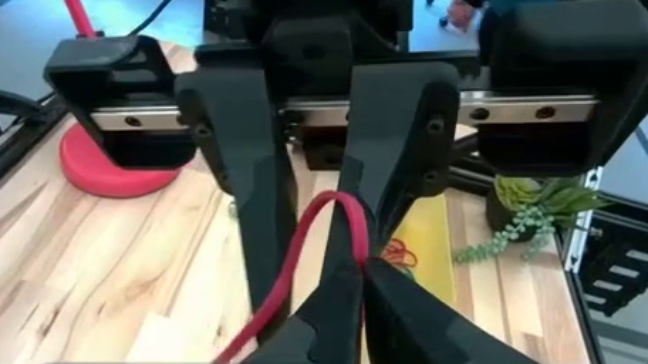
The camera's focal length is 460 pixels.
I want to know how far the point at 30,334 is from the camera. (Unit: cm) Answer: 41.7 cm
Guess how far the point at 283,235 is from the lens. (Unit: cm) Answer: 13.2 cm
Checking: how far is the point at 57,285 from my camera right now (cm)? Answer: 45.8 cm
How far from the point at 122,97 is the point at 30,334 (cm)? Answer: 35.9 cm
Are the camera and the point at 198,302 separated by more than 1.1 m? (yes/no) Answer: no
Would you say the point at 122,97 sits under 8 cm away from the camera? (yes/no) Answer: no
